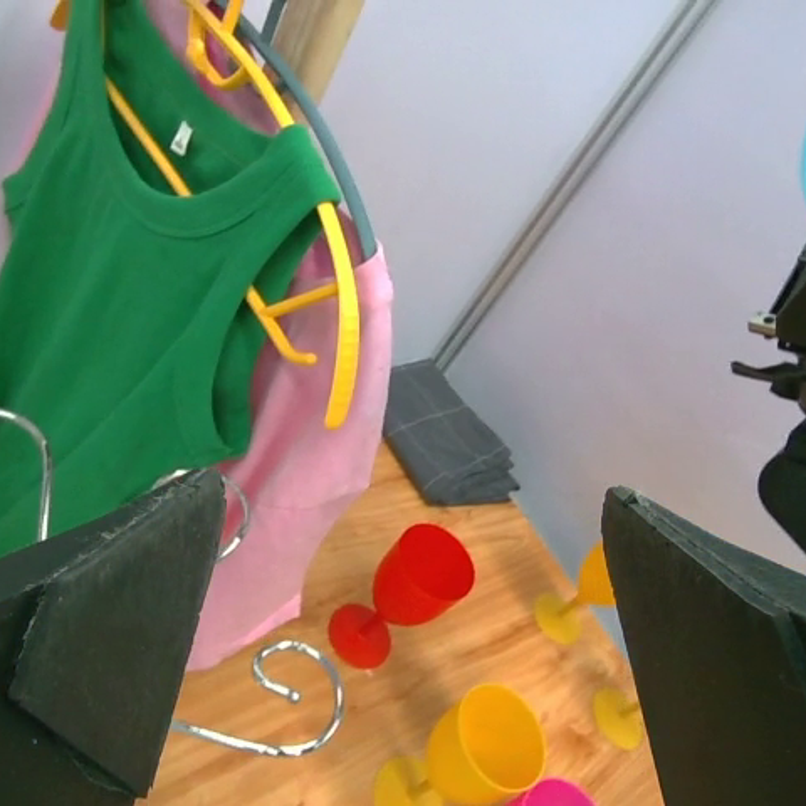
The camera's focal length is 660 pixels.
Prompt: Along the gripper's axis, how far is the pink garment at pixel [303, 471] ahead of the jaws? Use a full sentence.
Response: The pink garment at pixel [303, 471] lies ahead of the gripper tips, along the gripper axis, by 130 mm.

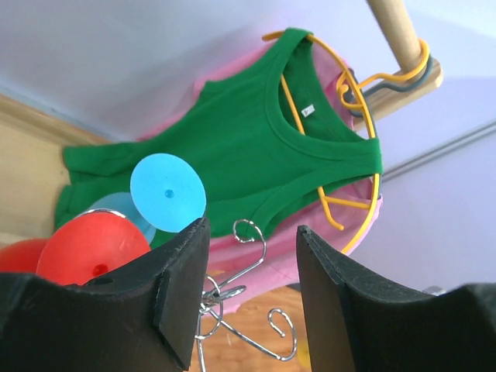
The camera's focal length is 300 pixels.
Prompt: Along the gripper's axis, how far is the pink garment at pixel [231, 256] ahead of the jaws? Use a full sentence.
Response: The pink garment at pixel [231, 256] lies ahead of the gripper tips, along the gripper axis, by 142 mm.

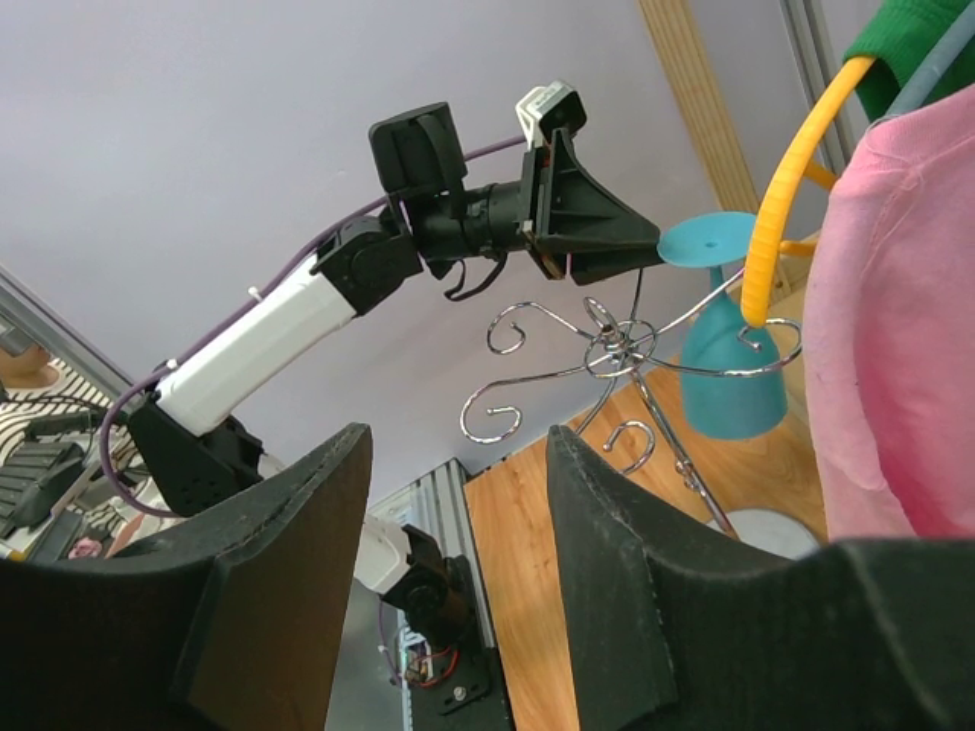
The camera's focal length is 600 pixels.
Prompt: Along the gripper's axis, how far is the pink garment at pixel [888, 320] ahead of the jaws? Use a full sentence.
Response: The pink garment at pixel [888, 320] lies ahead of the gripper tips, along the gripper axis, by 91 mm.

